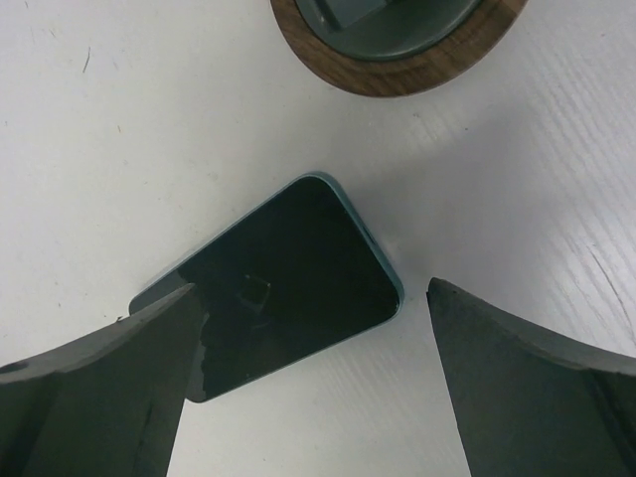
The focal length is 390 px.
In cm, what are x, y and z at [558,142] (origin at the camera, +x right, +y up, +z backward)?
(7.9, 3.3, -12.6)

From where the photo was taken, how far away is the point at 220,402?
0.737 feet

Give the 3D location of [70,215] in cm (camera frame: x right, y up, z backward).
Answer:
(-15.0, 1.7, -23.1)

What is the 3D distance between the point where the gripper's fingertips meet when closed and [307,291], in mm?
24

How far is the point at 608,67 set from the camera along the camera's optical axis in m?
0.116

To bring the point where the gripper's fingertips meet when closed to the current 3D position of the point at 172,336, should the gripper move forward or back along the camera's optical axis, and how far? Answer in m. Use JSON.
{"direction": "back", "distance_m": 0.032}

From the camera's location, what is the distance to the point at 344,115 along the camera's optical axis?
15.1 centimetres

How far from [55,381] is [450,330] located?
108mm

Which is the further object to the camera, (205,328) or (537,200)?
(205,328)

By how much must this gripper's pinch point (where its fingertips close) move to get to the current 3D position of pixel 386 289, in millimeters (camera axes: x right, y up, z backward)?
(29, -1, -8)

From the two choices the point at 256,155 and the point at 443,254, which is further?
the point at 256,155

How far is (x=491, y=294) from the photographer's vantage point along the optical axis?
0.485ft

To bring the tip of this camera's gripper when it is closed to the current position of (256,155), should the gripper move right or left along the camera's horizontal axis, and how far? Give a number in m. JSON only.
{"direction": "left", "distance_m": 0.026}

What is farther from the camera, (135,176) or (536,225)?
(135,176)

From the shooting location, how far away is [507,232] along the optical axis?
0.457 feet

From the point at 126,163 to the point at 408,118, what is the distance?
0.482 feet

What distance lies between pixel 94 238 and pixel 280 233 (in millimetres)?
130

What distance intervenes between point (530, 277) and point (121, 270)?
0.211 m

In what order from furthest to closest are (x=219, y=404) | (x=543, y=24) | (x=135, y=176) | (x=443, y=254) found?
(x=219, y=404)
(x=135, y=176)
(x=443, y=254)
(x=543, y=24)

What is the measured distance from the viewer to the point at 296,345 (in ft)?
0.601

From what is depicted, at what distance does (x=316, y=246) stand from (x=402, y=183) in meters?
0.044

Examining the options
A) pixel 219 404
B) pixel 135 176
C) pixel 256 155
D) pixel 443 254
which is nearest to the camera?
pixel 443 254

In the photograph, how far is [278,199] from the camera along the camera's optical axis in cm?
16.7

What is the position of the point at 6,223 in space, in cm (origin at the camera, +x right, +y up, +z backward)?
(-21.1, 1.4, -25.9)

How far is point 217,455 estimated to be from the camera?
0.785 feet

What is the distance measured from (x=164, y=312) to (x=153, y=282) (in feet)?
0.384

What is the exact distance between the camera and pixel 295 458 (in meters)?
0.213
